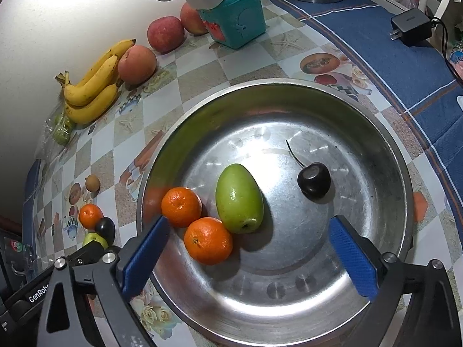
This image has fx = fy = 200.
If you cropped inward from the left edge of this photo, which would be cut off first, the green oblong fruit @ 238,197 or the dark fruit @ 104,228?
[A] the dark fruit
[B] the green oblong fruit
A

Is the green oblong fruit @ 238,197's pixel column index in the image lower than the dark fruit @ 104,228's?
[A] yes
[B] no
B

